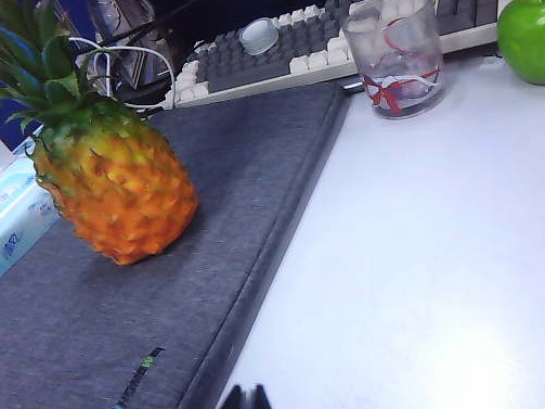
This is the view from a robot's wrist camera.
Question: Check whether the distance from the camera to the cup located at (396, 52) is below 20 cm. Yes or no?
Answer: No

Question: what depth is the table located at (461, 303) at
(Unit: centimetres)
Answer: About 28.4 cm from the camera.

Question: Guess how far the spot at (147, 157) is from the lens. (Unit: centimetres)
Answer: Depth: 37.3 cm.

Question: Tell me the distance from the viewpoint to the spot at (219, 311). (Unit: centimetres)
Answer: Close to 32.9 cm.

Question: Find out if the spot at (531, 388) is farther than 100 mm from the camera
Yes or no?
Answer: Yes

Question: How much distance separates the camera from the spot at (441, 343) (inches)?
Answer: Approximately 10.7 in.

